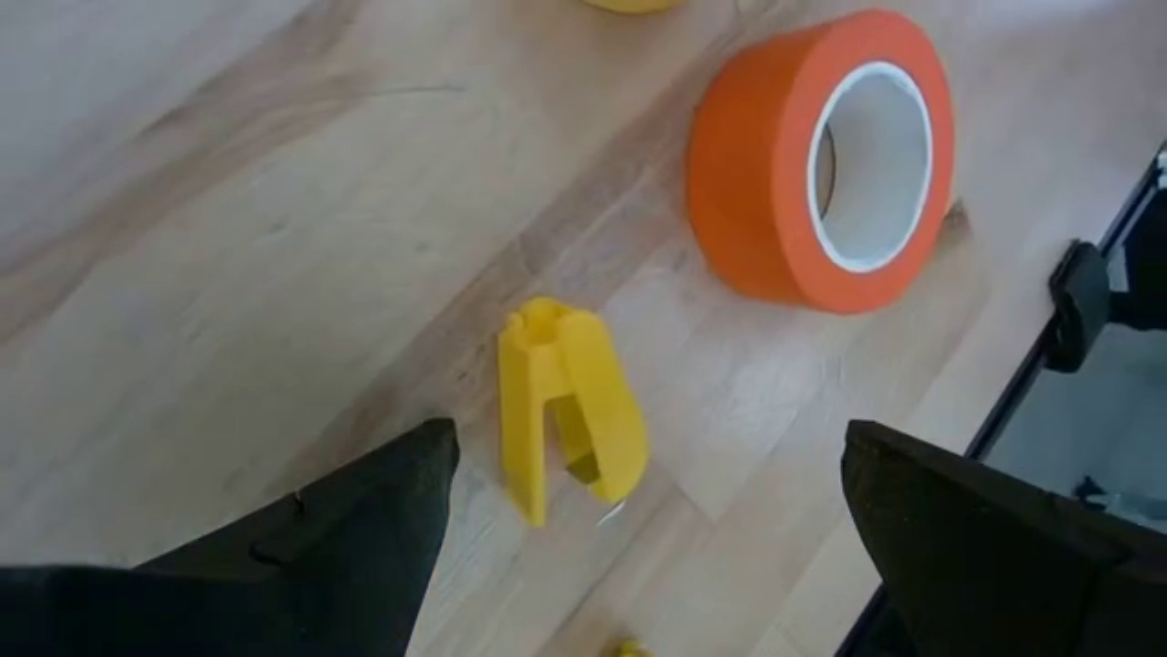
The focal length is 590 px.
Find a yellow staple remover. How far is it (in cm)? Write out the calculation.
Pixel: (568, 418)
Edges: (531, 300), (582, 483)
Size in pixels = sqrt((582 - 531)^2 + (483 - 300)^2) = 190 px
Actual size ≈ 3.6 cm
Distance from the camera = focal length * actual size / size in pixels = 590 * 3.6 / 190 = 11.2 cm
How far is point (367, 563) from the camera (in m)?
0.074
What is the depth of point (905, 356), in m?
0.184
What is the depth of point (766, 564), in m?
0.166
